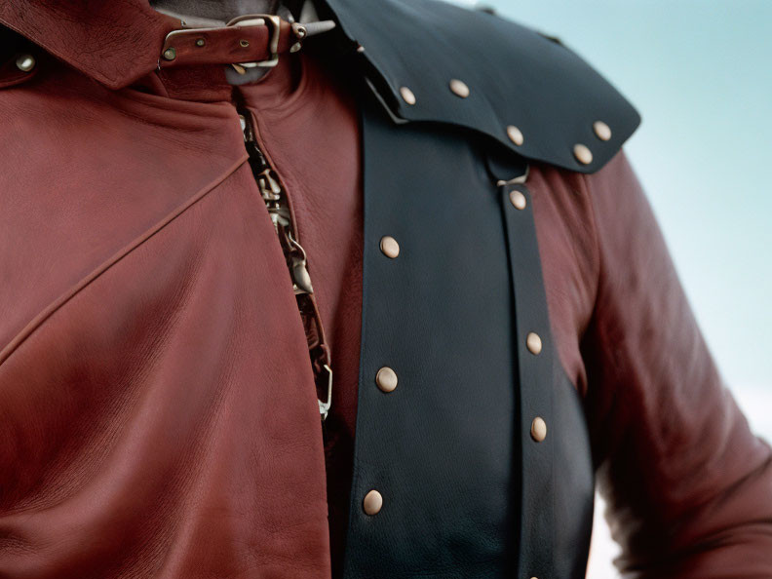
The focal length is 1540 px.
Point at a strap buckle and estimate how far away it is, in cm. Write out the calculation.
Position in the image: (272, 30)
Edges: (252, 15), (275, 65)
Apparent span = √((275 − 252)² + (65 − 15)²) = 55 px
Actual span ≈ 3.2 cm
Distance from the camera = focal length × actual span / apparent span = 1540 × 3.2 / 55 = 89.6 cm
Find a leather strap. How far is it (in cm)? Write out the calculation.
Position in the image: (233, 42)
Edges: (161, 52), (305, 32)
Apparent span = √((305 − 161)² + (52 − 32)²) = 145 px
Actual span ≈ 8.2 cm
Distance from the camera = focal length × actual span / apparent span = 1540 × 8.2 / 145 = 87.1 cm
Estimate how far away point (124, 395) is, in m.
0.804
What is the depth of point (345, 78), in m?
0.958
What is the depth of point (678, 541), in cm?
106.1
